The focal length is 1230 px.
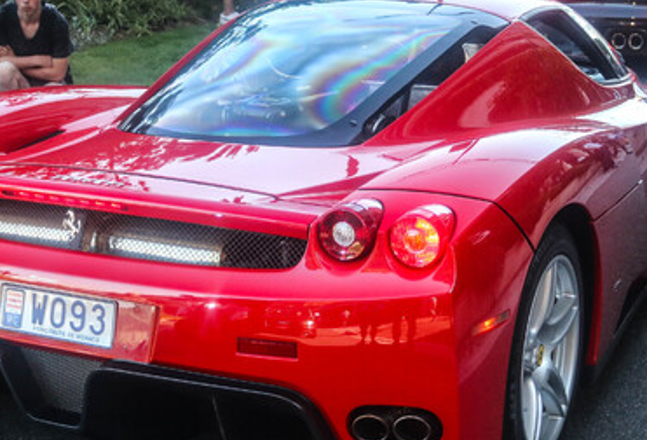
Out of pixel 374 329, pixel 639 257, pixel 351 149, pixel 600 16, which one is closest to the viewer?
pixel 374 329

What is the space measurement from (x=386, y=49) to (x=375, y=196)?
3.37 ft

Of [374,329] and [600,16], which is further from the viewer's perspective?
[600,16]

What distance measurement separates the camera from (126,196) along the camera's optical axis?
9.58 ft

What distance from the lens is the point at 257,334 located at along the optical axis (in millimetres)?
2776

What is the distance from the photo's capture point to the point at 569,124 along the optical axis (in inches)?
148

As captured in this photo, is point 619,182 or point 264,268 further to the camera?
point 619,182

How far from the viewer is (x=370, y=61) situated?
3.76m

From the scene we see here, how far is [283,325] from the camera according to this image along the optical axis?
9.05 feet

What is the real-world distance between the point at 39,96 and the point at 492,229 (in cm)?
210

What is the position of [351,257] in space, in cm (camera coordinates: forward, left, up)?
(277, -6, -8)

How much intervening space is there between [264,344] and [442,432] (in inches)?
17.7

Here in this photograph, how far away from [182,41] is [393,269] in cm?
874

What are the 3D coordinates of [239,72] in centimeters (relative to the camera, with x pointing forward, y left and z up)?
(391, 27, 47)

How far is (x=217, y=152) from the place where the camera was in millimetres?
3339

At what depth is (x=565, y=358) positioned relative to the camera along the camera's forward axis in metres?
3.50

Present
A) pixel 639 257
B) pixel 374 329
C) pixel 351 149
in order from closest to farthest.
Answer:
pixel 374 329 → pixel 351 149 → pixel 639 257

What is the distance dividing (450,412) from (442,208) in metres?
0.46

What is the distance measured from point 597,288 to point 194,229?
1.31 metres

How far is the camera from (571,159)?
341cm

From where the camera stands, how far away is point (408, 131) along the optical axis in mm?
3437

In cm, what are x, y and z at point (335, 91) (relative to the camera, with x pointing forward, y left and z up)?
(365, -4, 38)
